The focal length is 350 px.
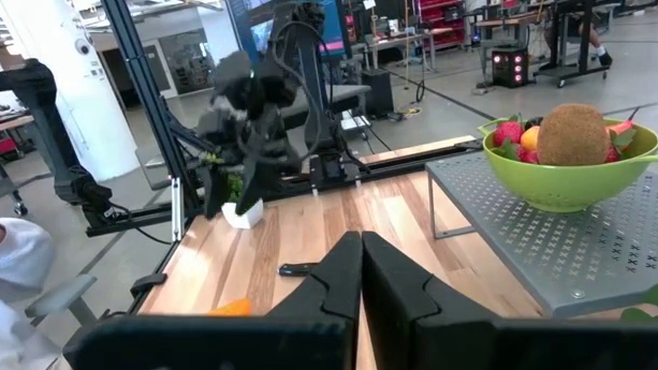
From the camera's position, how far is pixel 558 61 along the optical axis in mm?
4700

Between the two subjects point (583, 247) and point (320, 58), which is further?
point (320, 58)

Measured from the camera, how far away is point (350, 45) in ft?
3.44

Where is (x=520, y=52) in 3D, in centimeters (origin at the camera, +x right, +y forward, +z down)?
(248.6, 451.8, -173.2)

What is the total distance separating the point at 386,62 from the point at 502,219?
5.65m

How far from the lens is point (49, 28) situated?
331.7cm

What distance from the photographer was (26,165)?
4.40m

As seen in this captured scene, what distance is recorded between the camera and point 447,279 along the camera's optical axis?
50.9cm

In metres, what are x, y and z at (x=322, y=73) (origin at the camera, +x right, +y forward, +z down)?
(-0.014, 0.764, -0.244)

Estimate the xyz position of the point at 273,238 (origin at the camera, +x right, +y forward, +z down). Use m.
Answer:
(-0.113, 0.706, 0.108)

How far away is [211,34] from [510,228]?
15.762 ft

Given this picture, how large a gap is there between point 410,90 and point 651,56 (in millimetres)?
3196

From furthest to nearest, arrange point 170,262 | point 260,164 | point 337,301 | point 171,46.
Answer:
point 171,46
point 170,262
point 260,164
point 337,301

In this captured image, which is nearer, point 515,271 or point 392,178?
point 515,271

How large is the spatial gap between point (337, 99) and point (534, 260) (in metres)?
1.00

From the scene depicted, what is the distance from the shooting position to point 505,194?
0.43m

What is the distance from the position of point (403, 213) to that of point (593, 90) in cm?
449.1

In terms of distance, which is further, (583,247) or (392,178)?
(392,178)

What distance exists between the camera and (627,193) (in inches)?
15.01

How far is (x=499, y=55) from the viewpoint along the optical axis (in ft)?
15.54

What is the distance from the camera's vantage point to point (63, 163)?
772mm

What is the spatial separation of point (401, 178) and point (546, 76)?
4.99 m

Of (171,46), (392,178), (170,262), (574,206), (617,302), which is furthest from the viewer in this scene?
(171,46)
